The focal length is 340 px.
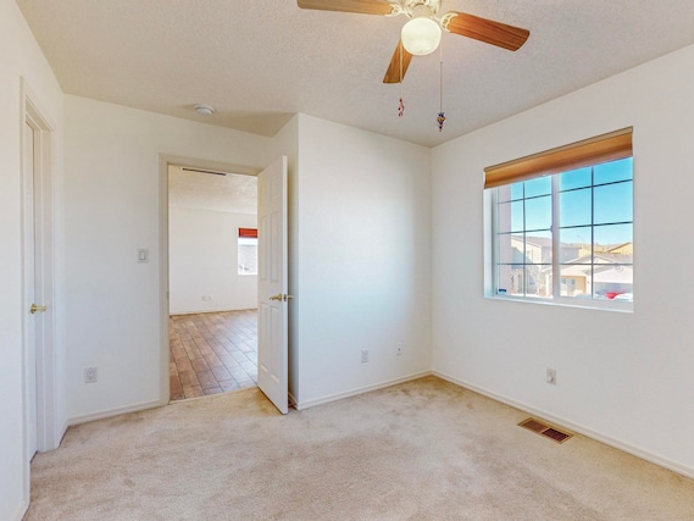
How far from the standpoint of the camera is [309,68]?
2161mm

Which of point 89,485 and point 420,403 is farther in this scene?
point 420,403

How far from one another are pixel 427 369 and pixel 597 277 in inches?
72.0

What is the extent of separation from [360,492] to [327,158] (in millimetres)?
2419

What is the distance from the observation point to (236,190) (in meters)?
6.03

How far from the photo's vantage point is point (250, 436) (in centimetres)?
237

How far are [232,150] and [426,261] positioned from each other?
2.20 meters

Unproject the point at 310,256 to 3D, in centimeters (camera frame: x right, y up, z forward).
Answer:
(-30, 3, 287)

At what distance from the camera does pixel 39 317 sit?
2.22 m

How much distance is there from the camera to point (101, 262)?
2.67 meters

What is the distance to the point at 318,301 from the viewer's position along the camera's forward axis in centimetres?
291

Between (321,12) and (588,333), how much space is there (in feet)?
8.41

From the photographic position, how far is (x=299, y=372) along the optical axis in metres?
2.81

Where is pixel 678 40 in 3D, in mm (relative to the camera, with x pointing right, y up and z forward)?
(1829, 1209, 1812)

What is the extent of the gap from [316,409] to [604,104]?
3048 millimetres

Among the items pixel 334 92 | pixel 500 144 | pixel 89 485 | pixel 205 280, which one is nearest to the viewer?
pixel 89 485

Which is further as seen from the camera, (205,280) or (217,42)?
(205,280)

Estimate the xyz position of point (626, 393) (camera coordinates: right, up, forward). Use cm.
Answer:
(178, -85, 211)

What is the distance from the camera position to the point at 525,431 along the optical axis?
236 cm

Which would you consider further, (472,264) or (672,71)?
(472,264)

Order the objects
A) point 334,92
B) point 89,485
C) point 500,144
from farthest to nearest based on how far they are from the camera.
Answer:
point 500,144, point 334,92, point 89,485

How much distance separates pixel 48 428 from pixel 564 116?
13.3 feet

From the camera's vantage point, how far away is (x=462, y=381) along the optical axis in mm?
3224
